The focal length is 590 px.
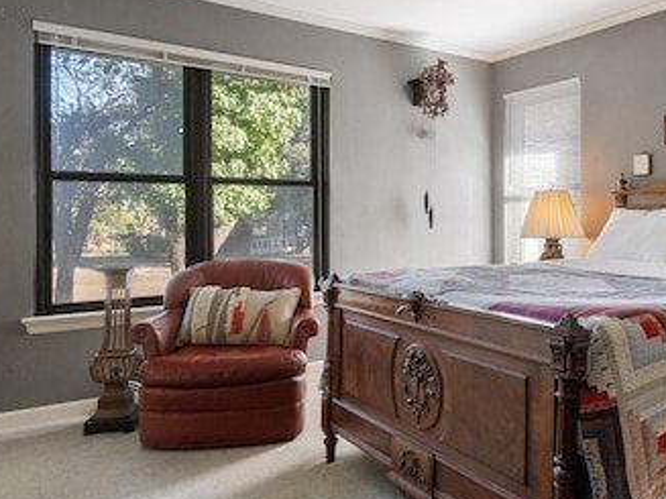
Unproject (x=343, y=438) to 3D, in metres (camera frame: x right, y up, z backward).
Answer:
(0.07, -0.88, -2.87)

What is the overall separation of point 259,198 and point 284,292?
3.33 feet

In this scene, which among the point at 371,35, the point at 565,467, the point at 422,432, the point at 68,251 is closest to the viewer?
the point at 565,467

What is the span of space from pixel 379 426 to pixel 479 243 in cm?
291

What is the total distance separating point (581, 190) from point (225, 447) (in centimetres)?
295

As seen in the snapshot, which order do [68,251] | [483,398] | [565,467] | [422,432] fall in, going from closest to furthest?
1. [565,467]
2. [483,398]
3. [422,432]
4. [68,251]

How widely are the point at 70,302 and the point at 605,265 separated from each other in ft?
10.0

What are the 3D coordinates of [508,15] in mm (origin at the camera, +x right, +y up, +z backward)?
(1248, 1674, -3933)

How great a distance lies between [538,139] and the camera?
4604mm

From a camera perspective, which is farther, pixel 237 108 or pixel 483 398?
pixel 237 108

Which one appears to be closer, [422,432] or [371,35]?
[422,432]

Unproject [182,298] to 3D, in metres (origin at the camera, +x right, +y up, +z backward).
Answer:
(-0.79, -0.26, -3.56)

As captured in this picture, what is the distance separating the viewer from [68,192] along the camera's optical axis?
376cm

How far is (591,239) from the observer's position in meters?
4.06

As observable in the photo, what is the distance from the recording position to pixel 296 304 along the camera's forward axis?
343cm

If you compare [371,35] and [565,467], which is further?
[371,35]

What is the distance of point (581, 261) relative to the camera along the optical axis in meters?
3.28

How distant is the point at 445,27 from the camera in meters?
4.29

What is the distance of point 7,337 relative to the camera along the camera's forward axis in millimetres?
3616

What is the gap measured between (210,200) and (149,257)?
503mm

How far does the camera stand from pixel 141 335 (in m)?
3.19

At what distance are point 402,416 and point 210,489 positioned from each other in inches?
35.0

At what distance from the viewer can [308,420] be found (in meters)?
3.44
